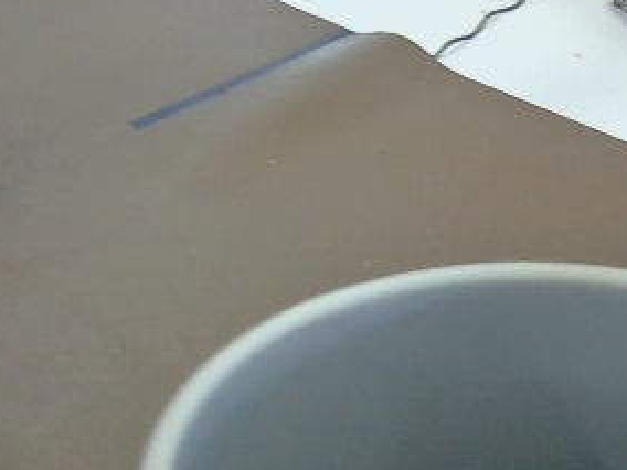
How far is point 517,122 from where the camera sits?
62.3 cm

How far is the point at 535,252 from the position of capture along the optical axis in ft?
1.674

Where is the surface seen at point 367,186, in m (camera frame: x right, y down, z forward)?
(0.030, -0.027, 0.559)

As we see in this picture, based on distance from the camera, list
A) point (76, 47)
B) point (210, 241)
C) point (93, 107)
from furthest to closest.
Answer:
point (76, 47) → point (93, 107) → point (210, 241)

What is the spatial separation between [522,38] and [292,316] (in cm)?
84.3

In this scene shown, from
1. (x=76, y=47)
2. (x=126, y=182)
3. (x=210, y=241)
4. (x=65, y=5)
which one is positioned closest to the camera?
(x=210, y=241)

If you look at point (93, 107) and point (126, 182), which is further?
point (93, 107)

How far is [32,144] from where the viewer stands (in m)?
0.591

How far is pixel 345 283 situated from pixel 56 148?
19.9 centimetres

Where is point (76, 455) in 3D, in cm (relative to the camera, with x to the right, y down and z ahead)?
(-8.9, 8.4, 39.9)

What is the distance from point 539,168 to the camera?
577mm

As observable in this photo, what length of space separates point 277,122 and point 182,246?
0.444ft

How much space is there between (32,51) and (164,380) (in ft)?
1.096

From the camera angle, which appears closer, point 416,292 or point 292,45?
point 416,292

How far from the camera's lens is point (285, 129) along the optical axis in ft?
2.002

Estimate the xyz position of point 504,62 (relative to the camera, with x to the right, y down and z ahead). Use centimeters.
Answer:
(17.5, -15.8, 92.4)

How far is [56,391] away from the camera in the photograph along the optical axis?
1.402 feet

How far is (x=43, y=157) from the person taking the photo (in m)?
0.580

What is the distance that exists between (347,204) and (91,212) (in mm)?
131

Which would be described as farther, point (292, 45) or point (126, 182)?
point (292, 45)

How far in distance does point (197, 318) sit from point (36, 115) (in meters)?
0.216

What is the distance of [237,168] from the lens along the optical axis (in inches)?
22.52

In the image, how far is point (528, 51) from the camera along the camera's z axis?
0.942 m
